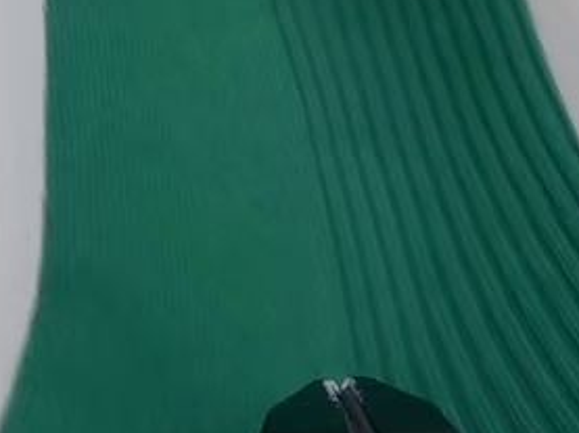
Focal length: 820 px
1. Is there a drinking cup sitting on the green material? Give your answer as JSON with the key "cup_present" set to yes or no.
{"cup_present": "no"}
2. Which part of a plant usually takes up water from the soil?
The roots
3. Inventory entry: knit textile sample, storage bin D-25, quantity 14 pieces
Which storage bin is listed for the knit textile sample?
The knit textile sample is listed in storage bin D-25.
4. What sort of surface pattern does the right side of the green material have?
Lengthwise ridges and grooves
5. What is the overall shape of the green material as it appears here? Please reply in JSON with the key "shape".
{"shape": "long strip that flares toward the bottom"}
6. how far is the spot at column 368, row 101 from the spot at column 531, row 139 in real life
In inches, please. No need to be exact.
Somewhere around 1 inch.
